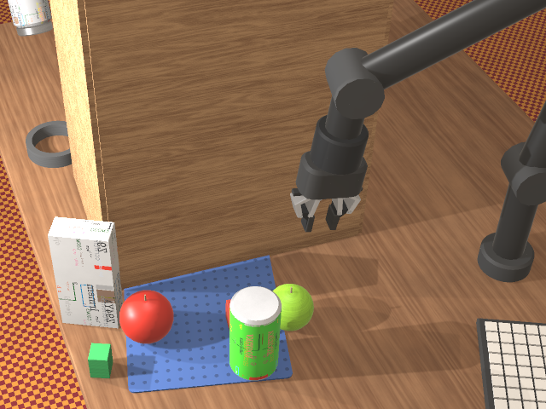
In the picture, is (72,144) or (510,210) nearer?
(510,210)

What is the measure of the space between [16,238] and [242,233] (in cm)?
137.7

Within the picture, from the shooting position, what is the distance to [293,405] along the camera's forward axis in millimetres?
1269

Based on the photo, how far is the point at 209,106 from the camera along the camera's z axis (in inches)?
48.66

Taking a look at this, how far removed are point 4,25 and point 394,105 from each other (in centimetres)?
78.3

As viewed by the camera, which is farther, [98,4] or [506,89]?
[506,89]

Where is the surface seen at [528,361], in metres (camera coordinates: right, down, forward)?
(0.348, 0.214, 1.315)

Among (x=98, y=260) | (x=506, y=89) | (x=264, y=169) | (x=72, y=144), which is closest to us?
(x=98, y=260)

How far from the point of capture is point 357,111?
3.870 ft

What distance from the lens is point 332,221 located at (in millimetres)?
1338

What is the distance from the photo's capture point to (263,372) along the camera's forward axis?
4.202 ft

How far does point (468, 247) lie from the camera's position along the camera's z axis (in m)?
1.50

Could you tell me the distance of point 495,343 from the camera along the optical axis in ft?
4.38

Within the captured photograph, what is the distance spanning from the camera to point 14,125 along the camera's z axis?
1677 mm

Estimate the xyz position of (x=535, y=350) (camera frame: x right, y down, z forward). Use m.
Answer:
(0.361, 0.201, 1.330)

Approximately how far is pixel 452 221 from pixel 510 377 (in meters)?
0.32

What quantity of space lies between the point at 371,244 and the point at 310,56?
0.37m
